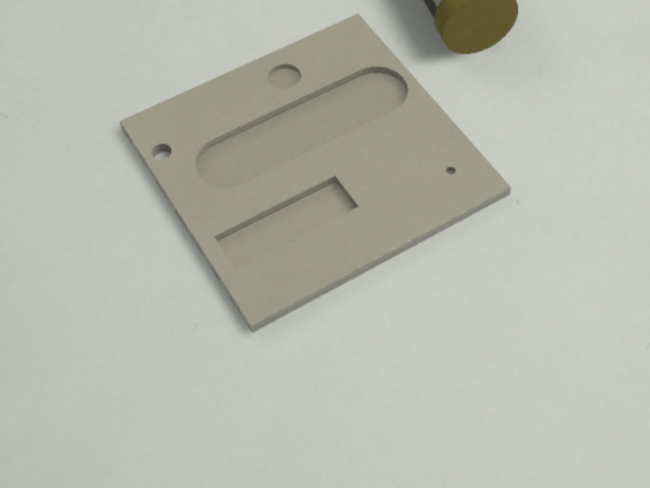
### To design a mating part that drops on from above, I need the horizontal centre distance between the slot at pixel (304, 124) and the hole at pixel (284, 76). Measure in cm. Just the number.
4.4

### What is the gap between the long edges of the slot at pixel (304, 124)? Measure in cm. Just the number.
4.2

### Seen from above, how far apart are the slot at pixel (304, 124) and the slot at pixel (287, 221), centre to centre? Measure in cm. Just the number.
7.6

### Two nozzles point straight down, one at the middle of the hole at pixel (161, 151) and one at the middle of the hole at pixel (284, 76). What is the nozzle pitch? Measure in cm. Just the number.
9.7

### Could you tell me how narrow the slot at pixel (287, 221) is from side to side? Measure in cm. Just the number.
2.8

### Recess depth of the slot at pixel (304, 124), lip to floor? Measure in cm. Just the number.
0.6

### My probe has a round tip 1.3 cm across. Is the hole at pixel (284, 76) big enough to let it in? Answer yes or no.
Yes.

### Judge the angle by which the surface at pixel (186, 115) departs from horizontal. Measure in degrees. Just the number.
0

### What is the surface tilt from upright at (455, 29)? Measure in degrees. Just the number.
0

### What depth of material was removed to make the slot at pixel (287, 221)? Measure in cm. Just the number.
0.6

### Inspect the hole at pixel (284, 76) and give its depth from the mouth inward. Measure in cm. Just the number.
0.4

